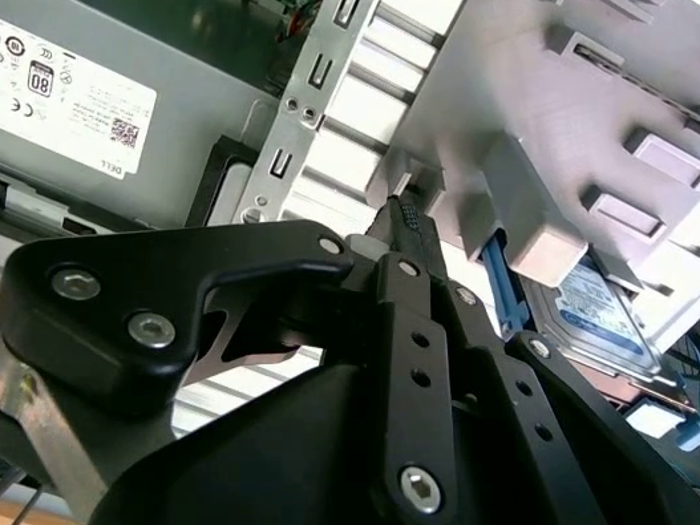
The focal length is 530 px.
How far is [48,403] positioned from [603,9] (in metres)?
0.348

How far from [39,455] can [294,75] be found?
0.470 ft

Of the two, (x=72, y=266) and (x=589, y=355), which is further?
(x=589, y=355)

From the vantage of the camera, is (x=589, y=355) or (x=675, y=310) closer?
(x=589, y=355)

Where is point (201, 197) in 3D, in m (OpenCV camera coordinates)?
(-0.059, -0.026, 0.211)

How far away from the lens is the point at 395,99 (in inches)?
13.87

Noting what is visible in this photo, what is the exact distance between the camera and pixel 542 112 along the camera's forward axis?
0.344m

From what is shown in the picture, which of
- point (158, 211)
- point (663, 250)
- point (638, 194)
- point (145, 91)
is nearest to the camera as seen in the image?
point (145, 91)

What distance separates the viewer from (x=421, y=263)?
128 mm

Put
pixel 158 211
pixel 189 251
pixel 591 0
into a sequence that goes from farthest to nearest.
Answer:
pixel 591 0 > pixel 158 211 > pixel 189 251

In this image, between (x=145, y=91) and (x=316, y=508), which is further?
(x=145, y=91)

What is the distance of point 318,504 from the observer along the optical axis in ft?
0.207

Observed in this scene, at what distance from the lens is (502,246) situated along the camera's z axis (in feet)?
1.128

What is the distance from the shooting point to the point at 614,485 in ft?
0.293

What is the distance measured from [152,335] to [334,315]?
0.045m

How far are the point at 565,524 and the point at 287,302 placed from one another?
2.59 inches

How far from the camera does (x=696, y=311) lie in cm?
42.4

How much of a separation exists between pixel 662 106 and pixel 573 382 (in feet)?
0.999

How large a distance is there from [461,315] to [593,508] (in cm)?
5.0

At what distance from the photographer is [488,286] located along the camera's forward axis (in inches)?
16.69

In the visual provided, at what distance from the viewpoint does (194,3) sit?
0.848 feet

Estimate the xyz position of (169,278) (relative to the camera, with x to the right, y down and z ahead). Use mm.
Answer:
(-29, 3, 86)

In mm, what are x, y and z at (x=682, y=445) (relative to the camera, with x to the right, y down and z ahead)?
(179, 99, 275)
